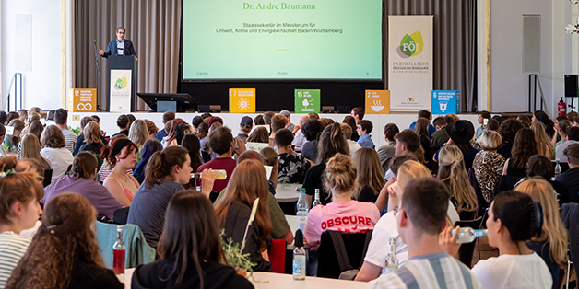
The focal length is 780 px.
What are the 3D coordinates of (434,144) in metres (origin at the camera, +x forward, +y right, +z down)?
(9.35, 1.71, 0.00)

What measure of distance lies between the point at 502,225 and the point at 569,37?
14.6 meters

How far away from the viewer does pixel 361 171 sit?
5.59 m

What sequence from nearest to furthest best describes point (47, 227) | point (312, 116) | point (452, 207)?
point (47, 227) → point (452, 207) → point (312, 116)

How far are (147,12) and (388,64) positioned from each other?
17.9ft

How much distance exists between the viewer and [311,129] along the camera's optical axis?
7980 millimetres

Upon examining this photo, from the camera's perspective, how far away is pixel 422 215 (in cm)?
263

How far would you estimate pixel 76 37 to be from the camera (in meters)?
17.3

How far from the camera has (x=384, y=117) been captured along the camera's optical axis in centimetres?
1402

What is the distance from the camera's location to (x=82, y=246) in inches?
96.9

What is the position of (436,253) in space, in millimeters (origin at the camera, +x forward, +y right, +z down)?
(2560, 474, 353)

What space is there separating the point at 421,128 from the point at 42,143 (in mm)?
4406

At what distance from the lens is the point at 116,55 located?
14.5 metres

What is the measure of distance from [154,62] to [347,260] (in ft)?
45.0

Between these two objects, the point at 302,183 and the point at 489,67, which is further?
the point at 489,67

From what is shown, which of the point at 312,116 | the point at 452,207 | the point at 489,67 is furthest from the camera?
the point at 489,67

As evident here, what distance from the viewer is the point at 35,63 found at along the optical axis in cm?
1676

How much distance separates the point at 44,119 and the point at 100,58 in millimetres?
2645

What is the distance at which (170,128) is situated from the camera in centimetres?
872

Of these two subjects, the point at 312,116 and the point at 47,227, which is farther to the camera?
the point at 312,116

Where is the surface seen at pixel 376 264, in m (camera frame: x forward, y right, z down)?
(3.77, 0.41, 0.57)

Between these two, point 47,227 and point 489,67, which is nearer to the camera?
point 47,227

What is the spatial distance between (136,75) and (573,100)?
30.2 ft
